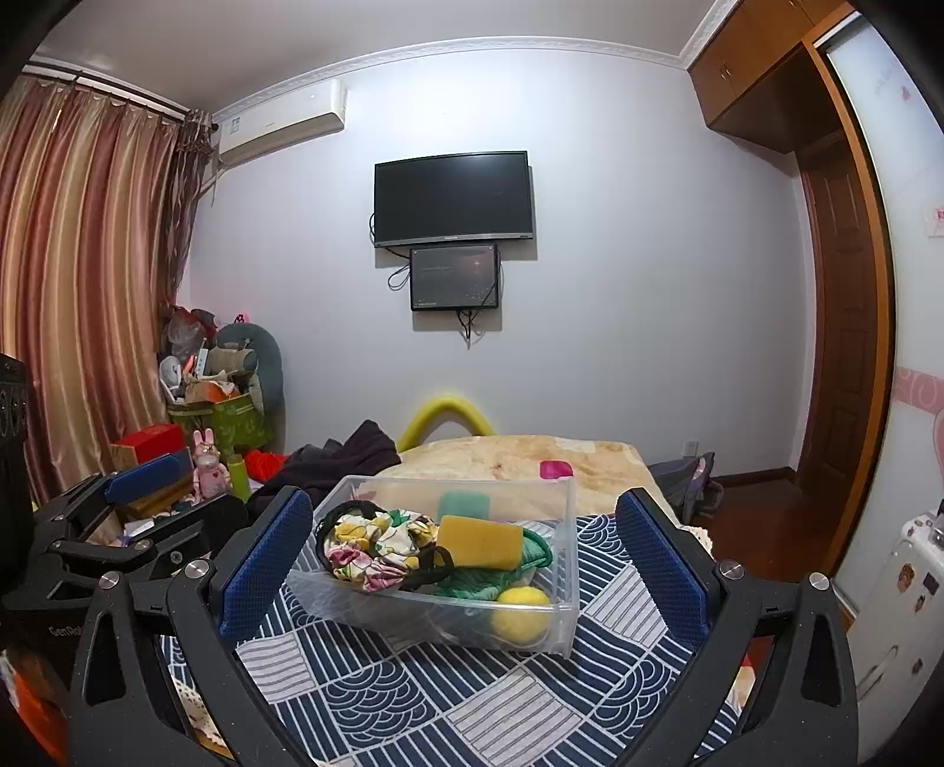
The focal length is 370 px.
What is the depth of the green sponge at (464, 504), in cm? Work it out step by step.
True span ~ 5.5 cm
Edges: (438, 504), (490, 505)
Span in pixels = sqrt((490 - 438)**2 + (505 - 504)**2) = 52 px
Distance = focal length * true span / span in pixels = 370 * 5.5 / 52 = 39.1 cm
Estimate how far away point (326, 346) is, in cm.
173.8
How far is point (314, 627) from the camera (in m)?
0.265
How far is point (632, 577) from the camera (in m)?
0.282
